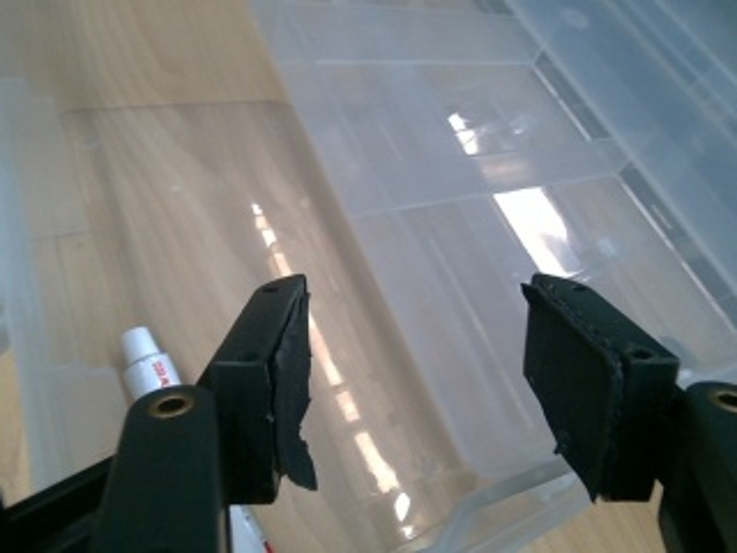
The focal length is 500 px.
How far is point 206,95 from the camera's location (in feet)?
1.17

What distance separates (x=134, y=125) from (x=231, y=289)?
5.23 inches

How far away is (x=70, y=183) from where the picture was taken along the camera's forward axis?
289 millimetres

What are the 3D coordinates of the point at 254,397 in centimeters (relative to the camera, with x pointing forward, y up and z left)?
(7.2, -1.7, 1.6)

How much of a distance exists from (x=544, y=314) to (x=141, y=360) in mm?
199

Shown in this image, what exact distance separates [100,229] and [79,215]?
0.01 m

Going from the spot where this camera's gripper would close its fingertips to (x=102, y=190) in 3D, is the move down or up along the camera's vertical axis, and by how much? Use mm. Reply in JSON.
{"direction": "up", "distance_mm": 57}

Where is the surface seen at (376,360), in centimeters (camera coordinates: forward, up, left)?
(28.8, -4.8, -0.5)

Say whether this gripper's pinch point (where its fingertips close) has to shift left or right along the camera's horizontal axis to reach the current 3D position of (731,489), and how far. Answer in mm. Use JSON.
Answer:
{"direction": "right", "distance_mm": 28}

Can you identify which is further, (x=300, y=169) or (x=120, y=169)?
(x=300, y=169)

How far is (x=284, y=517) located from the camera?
233mm

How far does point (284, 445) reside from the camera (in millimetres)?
77

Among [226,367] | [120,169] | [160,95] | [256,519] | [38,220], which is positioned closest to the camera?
[226,367]

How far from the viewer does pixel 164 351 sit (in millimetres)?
256

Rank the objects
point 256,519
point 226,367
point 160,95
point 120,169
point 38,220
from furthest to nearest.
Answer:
1. point 160,95
2. point 120,169
3. point 38,220
4. point 256,519
5. point 226,367

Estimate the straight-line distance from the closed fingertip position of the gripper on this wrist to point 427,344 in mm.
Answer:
194

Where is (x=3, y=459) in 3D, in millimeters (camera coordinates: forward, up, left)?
(214, -78, 155)

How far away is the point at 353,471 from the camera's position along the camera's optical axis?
253 mm

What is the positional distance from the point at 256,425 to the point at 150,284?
0.23m

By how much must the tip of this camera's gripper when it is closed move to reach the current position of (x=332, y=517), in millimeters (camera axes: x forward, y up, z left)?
(127, -109, 28)

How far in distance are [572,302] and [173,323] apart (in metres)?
0.23

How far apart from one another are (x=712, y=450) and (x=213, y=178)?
307 millimetres

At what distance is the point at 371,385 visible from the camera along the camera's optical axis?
0.915 ft

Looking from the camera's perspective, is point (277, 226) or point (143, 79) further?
point (143, 79)

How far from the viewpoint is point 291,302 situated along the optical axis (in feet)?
0.30

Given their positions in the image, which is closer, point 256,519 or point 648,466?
point 648,466

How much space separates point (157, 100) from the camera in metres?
0.34
